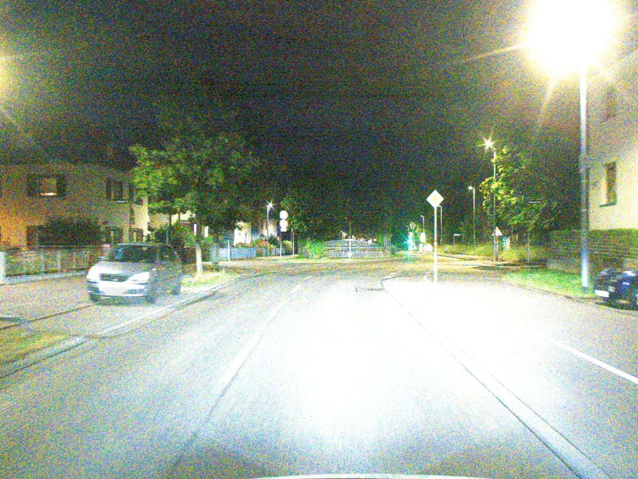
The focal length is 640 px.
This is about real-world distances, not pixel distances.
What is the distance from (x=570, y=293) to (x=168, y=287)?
33.9ft

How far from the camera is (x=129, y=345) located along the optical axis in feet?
31.7

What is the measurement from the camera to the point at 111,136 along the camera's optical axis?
44.0 m

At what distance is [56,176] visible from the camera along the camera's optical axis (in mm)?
39007

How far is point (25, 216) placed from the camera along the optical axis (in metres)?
38.6

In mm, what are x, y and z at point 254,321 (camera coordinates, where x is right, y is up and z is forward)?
(-1174, -1418, 11804)

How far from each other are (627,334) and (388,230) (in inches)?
2424

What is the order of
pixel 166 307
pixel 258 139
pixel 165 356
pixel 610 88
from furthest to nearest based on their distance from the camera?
pixel 258 139
pixel 610 88
pixel 166 307
pixel 165 356

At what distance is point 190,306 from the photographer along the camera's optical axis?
1521 centimetres

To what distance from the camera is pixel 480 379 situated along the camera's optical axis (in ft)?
22.9

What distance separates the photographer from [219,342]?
9.69 metres

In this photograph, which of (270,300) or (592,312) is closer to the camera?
(592,312)

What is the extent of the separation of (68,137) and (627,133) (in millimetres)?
31829

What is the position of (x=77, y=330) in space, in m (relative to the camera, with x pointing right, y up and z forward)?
(-4.17, -1.49, 11.30)

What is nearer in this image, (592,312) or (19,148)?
(592,312)

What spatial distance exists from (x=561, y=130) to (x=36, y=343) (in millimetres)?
34328

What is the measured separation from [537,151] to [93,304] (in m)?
33.1

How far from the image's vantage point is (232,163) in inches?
917

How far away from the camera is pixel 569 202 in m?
39.7

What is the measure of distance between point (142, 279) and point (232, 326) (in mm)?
5517

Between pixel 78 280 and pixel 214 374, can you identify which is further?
pixel 78 280

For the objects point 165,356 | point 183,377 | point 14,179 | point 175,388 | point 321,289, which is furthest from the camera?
point 14,179

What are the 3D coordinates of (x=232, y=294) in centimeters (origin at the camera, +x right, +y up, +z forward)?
(-251, -152, 1886)
